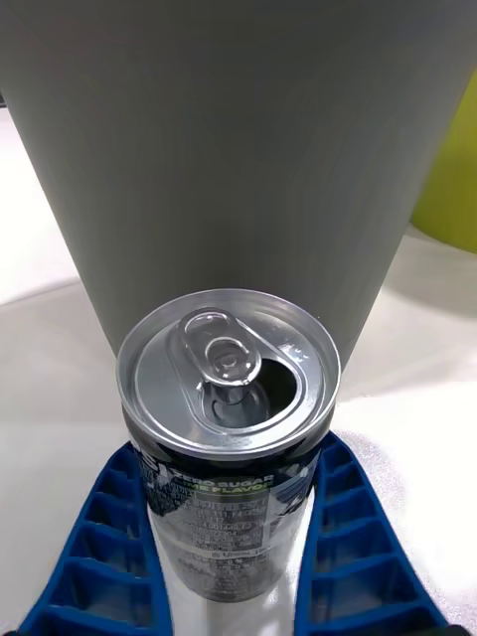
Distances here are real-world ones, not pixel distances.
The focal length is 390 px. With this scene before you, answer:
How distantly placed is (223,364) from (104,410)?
13.4 cm

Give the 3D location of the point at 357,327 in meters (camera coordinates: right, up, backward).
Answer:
(0.061, -0.004, -0.197)

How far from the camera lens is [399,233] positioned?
0.162 metres

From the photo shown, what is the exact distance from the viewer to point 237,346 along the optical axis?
0.319ft

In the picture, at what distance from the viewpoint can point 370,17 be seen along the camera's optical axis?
86 mm

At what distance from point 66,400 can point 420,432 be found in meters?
0.186

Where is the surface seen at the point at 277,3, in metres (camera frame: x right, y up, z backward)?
(0.009, 0.067, -0.081)

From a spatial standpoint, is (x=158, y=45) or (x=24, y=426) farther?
(x=24, y=426)

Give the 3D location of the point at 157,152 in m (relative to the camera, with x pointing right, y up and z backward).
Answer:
(-0.022, 0.046, -0.106)

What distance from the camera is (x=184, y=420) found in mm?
85

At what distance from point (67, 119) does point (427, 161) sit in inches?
4.69

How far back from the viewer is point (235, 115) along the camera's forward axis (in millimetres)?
97

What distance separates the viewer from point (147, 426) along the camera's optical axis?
3.30 inches

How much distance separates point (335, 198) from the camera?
4.72 inches

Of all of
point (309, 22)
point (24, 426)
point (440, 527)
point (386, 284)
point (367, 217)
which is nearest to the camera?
point (309, 22)

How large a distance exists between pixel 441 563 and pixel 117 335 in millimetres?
169

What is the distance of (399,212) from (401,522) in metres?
0.127

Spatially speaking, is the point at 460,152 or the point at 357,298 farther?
the point at 460,152

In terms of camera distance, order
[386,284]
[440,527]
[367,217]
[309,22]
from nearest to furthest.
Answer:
[309,22], [367,217], [440,527], [386,284]

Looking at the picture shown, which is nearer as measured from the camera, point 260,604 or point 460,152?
point 260,604

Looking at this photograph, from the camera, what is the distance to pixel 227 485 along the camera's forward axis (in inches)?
3.35

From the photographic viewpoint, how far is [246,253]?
0.128 metres

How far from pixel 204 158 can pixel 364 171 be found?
49mm
